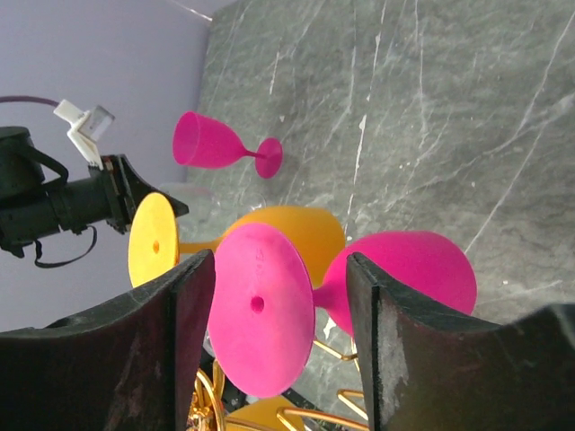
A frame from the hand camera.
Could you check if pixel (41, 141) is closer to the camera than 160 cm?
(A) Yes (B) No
(A)
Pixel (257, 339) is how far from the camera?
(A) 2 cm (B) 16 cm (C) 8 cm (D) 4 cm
(B)
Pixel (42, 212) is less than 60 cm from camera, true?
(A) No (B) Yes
(B)
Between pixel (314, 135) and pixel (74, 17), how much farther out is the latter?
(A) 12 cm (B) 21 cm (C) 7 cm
(A)
